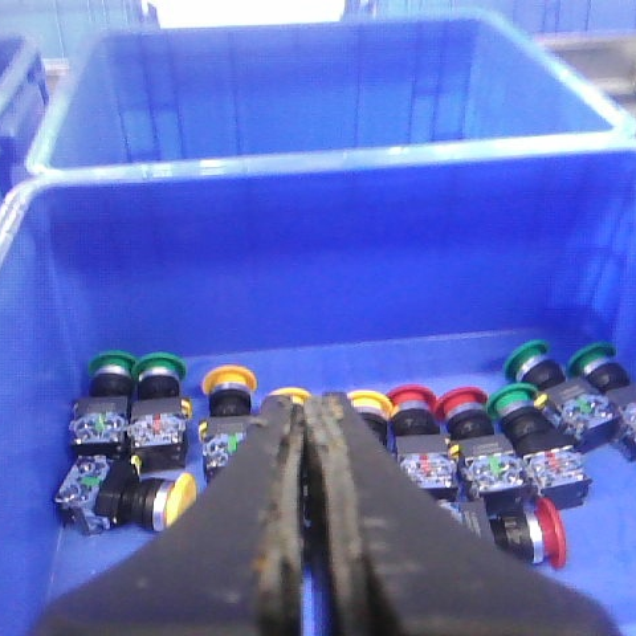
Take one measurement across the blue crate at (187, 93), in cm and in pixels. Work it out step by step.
Actual span ≈ 41.2 cm
Opposite edges: (52, 104), (576, 76)
Apparent span = √((576 − 52)² + (104 − 76)²) = 525 px
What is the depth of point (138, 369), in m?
0.450
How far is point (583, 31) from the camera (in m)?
1.039
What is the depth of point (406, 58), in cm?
67.5
